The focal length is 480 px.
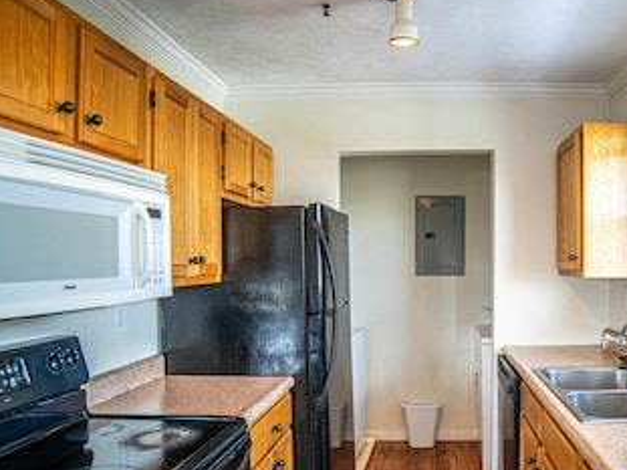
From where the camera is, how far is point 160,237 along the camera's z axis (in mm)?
1661

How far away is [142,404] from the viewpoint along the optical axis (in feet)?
6.42

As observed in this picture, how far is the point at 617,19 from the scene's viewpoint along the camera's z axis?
6.35 ft

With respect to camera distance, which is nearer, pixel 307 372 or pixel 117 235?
pixel 117 235

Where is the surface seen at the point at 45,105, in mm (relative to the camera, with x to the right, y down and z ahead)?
(-640, -316, 1465)

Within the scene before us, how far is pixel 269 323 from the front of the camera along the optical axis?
7.44ft

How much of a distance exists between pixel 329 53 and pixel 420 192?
1566mm

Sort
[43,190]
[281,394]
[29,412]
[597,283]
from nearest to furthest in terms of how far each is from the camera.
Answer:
[43,190]
[29,412]
[281,394]
[597,283]

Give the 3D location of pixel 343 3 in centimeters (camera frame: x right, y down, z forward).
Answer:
(16, -94, 209)

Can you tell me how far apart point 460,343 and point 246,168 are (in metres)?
2.17

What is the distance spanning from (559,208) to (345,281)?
1.33m

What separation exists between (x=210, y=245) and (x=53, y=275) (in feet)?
3.22

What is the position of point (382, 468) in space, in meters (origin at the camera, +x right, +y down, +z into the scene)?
(0.49, 1.63, 3.21)

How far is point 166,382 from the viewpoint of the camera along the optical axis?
7.49 ft

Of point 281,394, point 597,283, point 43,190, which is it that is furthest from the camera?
point 597,283

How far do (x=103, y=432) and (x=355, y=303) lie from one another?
2.50 metres

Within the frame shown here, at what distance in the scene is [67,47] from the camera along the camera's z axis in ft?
5.15

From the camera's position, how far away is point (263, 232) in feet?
7.62

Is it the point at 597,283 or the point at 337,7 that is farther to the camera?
the point at 597,283

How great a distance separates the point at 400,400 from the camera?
3.77m

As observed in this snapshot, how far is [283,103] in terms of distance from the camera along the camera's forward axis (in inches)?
125

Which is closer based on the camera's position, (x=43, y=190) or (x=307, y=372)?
(x=43, y=190)

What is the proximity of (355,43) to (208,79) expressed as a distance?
3.27 feet
